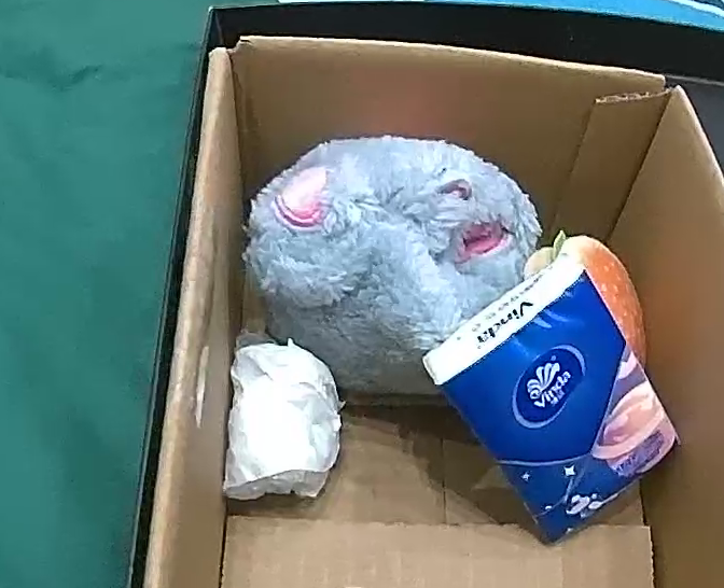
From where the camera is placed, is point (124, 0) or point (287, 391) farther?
point (124, 0)

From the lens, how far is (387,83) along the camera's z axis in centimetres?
25.3

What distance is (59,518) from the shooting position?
25.1 centimetres

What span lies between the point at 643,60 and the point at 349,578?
1.030ft

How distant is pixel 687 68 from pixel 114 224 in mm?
311

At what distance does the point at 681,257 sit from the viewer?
0.242m

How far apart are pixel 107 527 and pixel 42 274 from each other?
11.7 cm

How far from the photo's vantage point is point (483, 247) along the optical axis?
0.785 feet

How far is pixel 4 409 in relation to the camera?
274 millimetres

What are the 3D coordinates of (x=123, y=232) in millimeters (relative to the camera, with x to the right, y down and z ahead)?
(-99, -27, 328)

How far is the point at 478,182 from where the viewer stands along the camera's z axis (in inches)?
9.30

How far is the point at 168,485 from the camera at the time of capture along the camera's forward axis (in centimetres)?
15.4

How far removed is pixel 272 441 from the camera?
0.722 feet

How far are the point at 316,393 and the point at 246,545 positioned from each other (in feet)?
0.171

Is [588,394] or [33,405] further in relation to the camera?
[33,405]

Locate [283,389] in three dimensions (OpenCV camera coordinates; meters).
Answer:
(-0.022, 0.027, 0.226)

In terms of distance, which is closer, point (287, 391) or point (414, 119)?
point (287, 391)

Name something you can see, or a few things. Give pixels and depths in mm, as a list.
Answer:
- grey plush toy [379,255]: 216 mm
- white crumpled wad [279,420]: 223 mm
- blue tissue pack [557,406]: 215 mm
